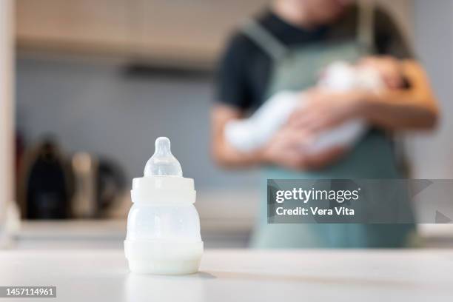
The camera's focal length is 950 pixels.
I'm curious how wide the baby seen at (294, 100) is. Answer in m. Number only.
Answer:
0.14
